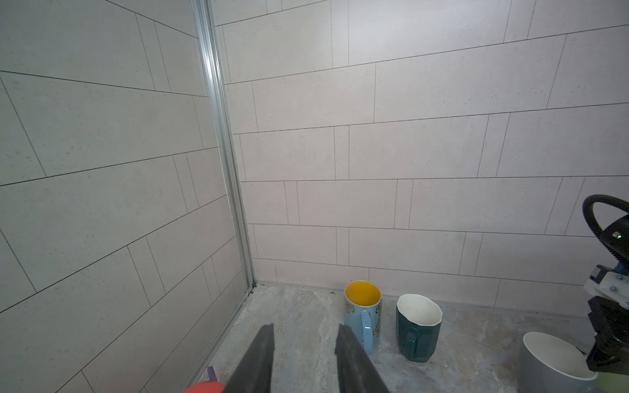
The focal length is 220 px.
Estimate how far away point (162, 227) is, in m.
0.47
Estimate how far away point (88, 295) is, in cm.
34.1
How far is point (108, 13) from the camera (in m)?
0.37
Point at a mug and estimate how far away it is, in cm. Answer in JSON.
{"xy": [363, 296], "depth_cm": 53.6}
